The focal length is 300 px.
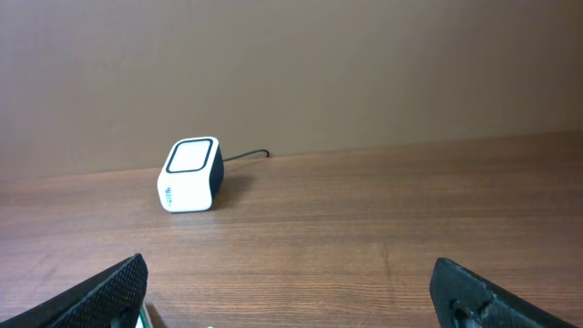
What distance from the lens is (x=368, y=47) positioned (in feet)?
1.778

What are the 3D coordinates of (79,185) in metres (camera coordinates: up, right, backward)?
(-0.050, -0.468, -0.656)

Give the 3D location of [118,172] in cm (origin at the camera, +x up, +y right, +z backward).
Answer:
(-2.3, -40.0, -69.1)

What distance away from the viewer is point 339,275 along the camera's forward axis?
1.081ft

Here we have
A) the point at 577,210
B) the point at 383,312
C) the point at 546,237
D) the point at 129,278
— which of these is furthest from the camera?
the point at 577,210

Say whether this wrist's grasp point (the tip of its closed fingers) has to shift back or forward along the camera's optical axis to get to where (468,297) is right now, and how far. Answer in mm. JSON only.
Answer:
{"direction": "back", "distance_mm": 19}

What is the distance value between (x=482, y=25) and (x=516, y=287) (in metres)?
0.443

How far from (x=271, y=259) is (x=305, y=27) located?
1.331ft

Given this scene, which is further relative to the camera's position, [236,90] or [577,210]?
[236,90]

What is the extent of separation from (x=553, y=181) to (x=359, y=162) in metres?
0.293

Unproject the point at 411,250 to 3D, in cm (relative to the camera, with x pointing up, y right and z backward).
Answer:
(-10.3, 14.5, -34.9)

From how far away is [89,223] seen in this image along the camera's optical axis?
50.1 centimetres

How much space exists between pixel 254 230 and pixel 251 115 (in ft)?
0.915

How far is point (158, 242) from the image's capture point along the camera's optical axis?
1.408ft

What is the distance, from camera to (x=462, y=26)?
0.515m

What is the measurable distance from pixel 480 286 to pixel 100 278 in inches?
3.75

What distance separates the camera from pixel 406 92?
1.879 ft

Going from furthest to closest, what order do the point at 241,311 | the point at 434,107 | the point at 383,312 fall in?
the point at 434,107
the point at 241,311
the point at 383,312

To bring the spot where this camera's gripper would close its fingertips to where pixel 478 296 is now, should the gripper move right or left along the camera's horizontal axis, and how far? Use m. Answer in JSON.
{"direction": "right", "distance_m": 0.047}

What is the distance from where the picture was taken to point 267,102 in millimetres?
603

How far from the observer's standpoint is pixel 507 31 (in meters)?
0.512

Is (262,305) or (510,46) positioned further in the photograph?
(510,46)

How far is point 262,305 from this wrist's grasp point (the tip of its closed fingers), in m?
0.242

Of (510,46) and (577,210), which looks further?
(510,46)

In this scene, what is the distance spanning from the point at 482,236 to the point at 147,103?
63.7 centimetres

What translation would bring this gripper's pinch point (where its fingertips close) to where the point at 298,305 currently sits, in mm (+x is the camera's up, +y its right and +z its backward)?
(-111, 10, -206)

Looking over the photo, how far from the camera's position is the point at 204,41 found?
56.1 centimetres
